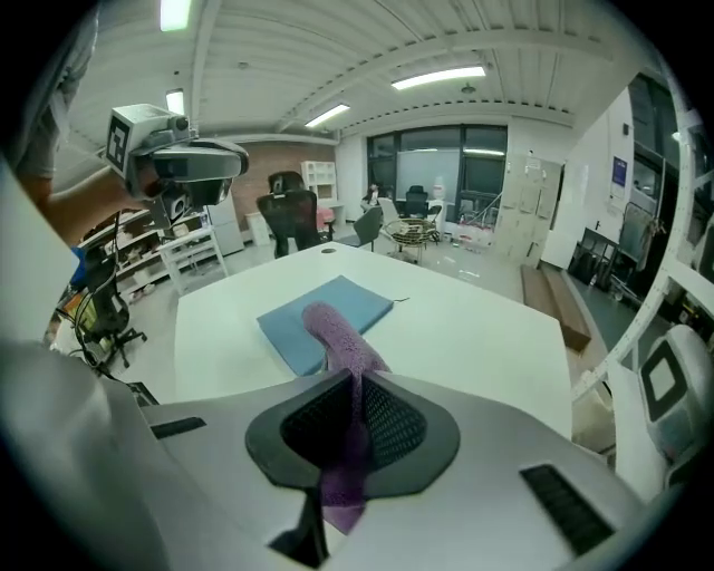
3D distance between the point at (327,180) and the point at (357,294): 5.3 m.
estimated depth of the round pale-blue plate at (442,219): Not found.
purple cloth pixel: (345,340)
the point at (438,160)/the point at (289,201) closer to camera: The point at (289,201).
